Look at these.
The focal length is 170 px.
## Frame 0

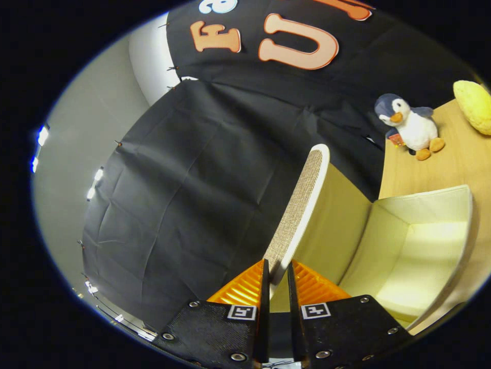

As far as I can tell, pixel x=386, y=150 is 46.5 cm from the camera.
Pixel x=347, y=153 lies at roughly 75.9 cm from the camera.
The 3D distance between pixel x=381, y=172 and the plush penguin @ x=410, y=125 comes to 57.5 cm.
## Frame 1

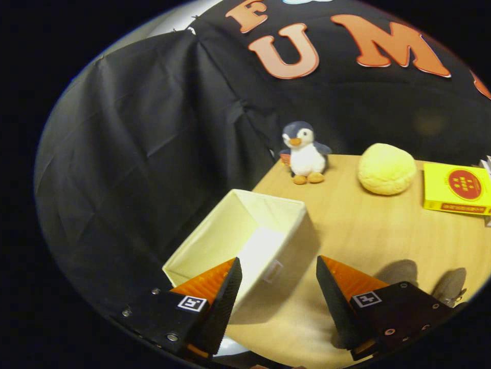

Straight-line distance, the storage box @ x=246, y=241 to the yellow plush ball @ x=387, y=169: 41.6 cm.
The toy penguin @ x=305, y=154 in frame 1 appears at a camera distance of 50.1 cm.
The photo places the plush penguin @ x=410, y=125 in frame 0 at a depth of 24.8 cm.
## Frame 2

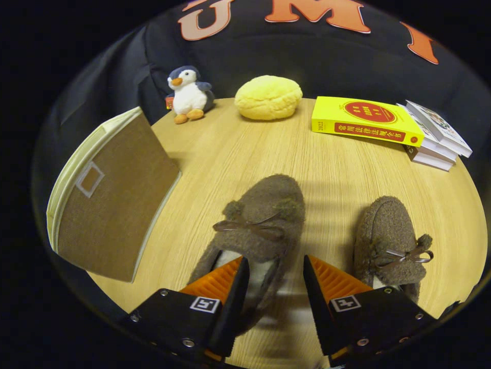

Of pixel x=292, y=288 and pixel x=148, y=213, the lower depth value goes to pixel x=292, y=288.
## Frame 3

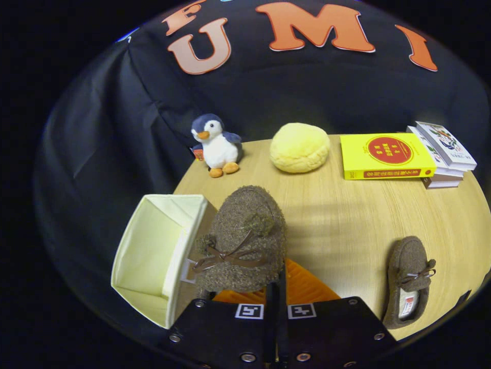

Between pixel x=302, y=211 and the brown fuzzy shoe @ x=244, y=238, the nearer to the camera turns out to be the brown fuzzy shoe @ x=244, y=238.
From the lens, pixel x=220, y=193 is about 51.4 cm away.
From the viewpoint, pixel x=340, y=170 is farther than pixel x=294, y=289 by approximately 31.4 cm.
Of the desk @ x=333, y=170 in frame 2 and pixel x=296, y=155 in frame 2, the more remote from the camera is pixel x=296, y=155 in frame 2.
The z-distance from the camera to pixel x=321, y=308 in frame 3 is 5.4 cm.
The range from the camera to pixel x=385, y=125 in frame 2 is 23.2 cm.
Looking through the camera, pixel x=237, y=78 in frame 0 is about 79.7 cm away.
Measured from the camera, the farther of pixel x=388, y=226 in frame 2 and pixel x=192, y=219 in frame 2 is pixel x=192, y=219 in frame 2.
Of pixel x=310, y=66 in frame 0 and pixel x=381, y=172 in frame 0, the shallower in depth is pixel x=310, y=66 in frame 0.
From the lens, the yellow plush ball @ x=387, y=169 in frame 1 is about 29.4 cm away.
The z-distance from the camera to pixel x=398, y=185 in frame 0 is 36.7 cm.
